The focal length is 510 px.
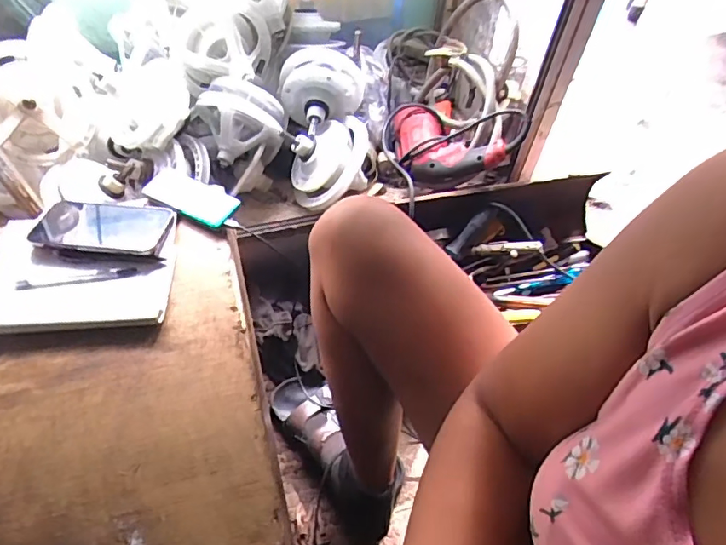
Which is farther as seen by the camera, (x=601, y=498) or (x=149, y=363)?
(x=149, y=363)

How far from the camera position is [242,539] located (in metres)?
0.471

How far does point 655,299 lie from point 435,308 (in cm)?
28.8

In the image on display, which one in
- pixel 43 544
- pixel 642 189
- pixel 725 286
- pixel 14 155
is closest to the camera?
pixel 725 286

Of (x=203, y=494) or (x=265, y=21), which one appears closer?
(x=203, y=494)

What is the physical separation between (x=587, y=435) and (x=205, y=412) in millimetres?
388

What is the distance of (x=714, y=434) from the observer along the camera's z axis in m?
0.210

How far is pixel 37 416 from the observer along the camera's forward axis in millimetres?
526

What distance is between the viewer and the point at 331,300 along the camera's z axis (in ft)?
1.743

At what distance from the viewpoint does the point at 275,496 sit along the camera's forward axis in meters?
0.494

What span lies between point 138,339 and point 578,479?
1.571 feet

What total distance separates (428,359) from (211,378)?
235 millimetres

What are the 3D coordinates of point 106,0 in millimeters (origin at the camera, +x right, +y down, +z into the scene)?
(-682, -725, 1360)

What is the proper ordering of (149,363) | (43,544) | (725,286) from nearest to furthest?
(725,286)
(43,544)
(149,363)

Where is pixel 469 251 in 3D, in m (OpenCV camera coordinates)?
(0.175, -0.034, 0.842)

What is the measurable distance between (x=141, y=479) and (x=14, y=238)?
35.4 centimetres

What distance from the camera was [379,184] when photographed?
919 millimetres

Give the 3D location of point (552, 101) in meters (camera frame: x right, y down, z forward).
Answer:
(0.278, -0.250, 0.749)

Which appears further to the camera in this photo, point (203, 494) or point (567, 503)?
point (203, 494)

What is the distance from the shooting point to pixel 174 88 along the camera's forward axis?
2.619 ft

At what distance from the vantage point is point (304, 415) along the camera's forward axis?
0.809m

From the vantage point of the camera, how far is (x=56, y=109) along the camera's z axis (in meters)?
0.759

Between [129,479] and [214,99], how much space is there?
56.1 cm
